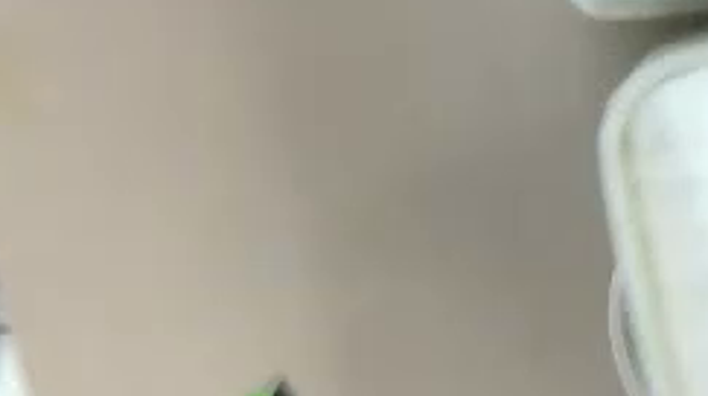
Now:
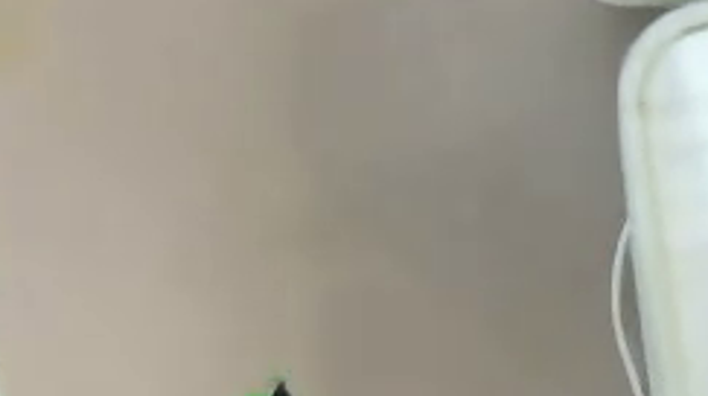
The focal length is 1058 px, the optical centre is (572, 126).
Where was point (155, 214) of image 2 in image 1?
[170, 246]
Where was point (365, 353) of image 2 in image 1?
[384, 370]
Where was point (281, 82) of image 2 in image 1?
[282, 112]
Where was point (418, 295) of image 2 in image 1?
[431, 312]
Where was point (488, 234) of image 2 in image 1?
[495, 250]
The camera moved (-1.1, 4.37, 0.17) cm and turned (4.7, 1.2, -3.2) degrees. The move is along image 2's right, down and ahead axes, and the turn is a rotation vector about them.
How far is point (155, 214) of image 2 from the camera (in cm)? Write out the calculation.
Same point in image 1: (170, 246)
Lens distortion: too large to triangulate
Depth ≈ 46.0 cm
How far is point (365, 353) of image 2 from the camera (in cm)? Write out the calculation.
Same point in image 1: (384, 370)
Lens distortion: small
Without the rotation = (384, 370) rotated by (-4.7, -1.2, 3.2) degrees = (340, 453)
Shift in y = 453 - 353 = 100 px
Pixels from centre = 453 - 126 = 327 px
Depth = (focal length · move down - pixels from centre · move ahead) / shift = (1058 · 4.37 - 327 · 0.17) / 100 = (4623.46 - 55.59) / 100 = 4567.87 / 100 = 45.7 cm
